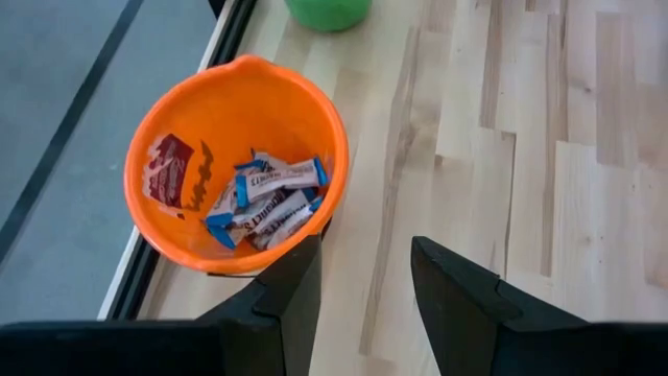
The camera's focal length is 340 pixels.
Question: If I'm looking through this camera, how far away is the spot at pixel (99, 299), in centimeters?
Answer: about 118.4 cm

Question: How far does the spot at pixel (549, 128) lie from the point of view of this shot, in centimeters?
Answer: about 39.0 cm

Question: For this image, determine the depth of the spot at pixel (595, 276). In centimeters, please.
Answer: about 33.7 cm

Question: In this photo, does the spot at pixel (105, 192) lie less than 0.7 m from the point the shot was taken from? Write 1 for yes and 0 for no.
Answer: 0

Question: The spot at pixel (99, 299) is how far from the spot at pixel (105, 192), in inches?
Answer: about 15.8 in

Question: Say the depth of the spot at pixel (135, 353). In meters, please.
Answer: about 0.036 m

